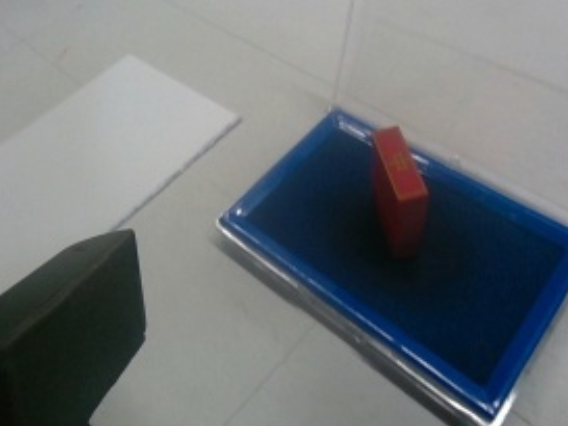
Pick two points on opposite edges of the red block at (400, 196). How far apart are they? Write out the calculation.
Real size: about 5.0 cm
Opposite edges: (400, 129), (400, 258)
Size in pixels = 258 - 129 = 129 px
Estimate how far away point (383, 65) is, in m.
0.222
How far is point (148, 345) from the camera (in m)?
0.187
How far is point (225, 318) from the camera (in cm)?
19.1
